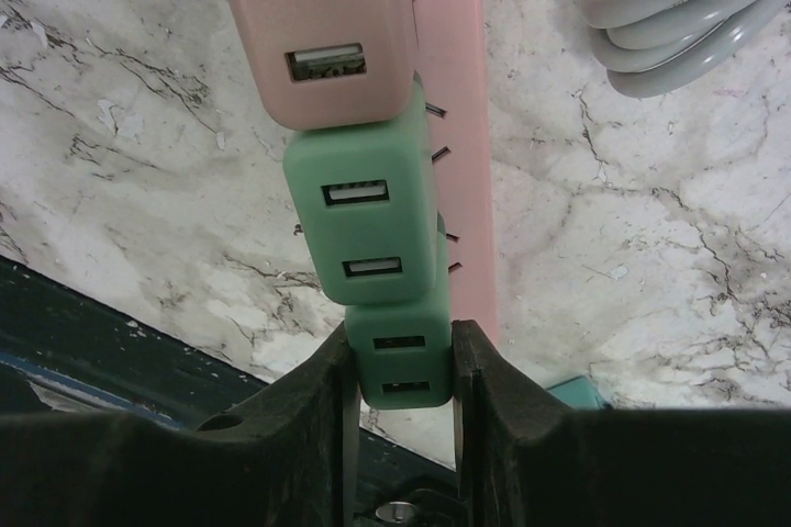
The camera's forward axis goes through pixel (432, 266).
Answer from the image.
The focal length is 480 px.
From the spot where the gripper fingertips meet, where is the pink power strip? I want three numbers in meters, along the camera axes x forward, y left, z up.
(-0.004, -0.016, 0.037)
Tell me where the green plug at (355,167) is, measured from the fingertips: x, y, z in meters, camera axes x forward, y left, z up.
(-0.063, 0.007, 0.036)
